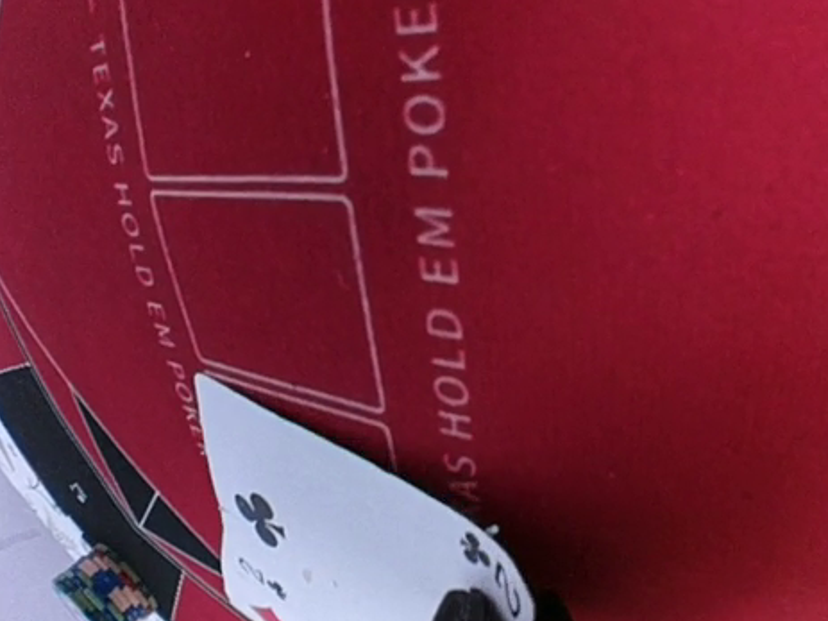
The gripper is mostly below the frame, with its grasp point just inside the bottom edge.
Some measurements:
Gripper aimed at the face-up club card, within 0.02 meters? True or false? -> false
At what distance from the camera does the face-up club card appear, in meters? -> 0.115 meters
